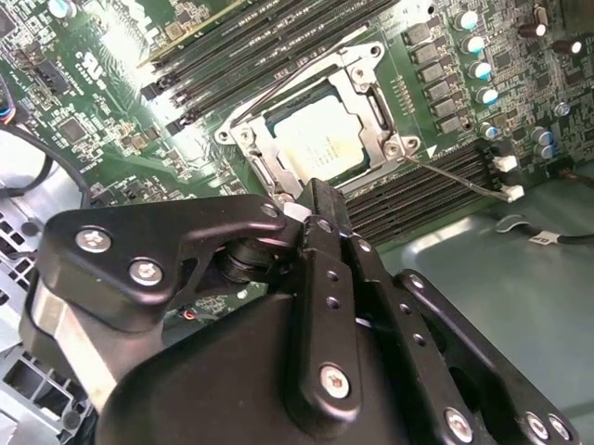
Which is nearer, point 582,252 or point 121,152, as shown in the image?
point 582,252

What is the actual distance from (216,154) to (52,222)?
0.511ft

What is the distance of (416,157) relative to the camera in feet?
0.729

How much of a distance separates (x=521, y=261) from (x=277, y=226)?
6.09 inches

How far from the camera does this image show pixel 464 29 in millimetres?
184

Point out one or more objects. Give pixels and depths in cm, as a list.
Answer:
- cpu [321,138]: 20.8 cm

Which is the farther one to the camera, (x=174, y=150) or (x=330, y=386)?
(x=174, y=150)

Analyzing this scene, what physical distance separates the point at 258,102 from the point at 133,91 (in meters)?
0.070

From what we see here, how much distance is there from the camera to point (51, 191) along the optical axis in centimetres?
24.4

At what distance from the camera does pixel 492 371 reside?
91 mm

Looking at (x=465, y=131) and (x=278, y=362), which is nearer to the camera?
(x=278, y=362)

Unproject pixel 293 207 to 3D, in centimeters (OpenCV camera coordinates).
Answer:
(-0.1, -0.5, 13.8)

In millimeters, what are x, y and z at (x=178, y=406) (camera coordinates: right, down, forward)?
(-17, 27, 54)

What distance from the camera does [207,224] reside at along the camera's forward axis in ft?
0.305

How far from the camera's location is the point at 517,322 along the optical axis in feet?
0.562

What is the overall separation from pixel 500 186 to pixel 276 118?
0.141m

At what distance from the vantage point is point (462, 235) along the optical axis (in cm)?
23.8

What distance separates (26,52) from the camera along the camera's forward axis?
0.191 m
